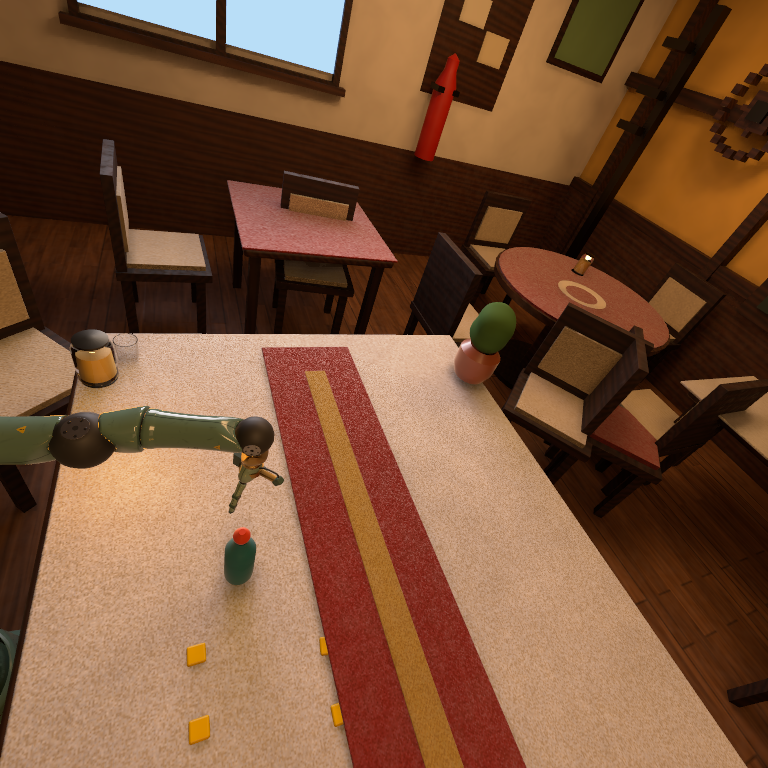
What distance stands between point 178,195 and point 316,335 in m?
2.51

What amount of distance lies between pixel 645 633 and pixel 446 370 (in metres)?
1.13

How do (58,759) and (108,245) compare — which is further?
(108,245)

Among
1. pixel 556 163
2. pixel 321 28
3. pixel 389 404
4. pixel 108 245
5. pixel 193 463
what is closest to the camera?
pixel 193 463

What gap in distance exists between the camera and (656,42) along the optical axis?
3784 mm

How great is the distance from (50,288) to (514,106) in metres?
4.03

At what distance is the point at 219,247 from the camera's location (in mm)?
3581

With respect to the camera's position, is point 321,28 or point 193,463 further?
point 321,28

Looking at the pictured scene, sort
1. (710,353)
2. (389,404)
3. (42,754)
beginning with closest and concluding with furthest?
1. (42,754)
2. (389,404)
3. (710,353)

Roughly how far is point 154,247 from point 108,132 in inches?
51.56

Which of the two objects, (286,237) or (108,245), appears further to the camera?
(108,245)

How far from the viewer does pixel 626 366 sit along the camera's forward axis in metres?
2.09

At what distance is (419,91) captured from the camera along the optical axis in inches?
135.59

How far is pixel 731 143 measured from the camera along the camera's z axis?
10.841 ft

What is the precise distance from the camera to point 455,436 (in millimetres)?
1566

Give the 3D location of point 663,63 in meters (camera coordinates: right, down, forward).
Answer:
(2.470, -2.833, 3.645)

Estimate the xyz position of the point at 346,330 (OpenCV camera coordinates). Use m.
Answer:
(-0.291, -0.416, 3.204)

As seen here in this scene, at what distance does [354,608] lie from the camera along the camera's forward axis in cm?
101.8

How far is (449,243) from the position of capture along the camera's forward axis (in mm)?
2421

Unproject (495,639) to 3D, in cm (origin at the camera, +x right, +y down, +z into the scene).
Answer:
(28.8, 66.1, 106.7)

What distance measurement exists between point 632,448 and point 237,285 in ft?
9.48

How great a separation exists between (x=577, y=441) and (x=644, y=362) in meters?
0.51

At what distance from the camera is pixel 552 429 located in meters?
2.21
